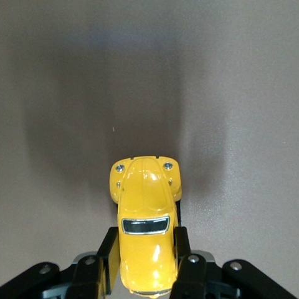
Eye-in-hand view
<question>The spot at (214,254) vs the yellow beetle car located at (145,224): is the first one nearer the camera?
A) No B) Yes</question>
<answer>A</answer>
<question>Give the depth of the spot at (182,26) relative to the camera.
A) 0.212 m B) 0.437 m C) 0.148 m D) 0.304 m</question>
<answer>C</answer>
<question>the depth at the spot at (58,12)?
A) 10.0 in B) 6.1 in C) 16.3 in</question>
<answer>B</answer>
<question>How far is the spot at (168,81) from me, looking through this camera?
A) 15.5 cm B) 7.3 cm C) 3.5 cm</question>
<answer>A</answer>
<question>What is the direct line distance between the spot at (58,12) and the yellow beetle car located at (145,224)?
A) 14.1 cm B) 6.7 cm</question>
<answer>A</answer>
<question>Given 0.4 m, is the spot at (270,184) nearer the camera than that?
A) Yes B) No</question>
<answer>A</answer>
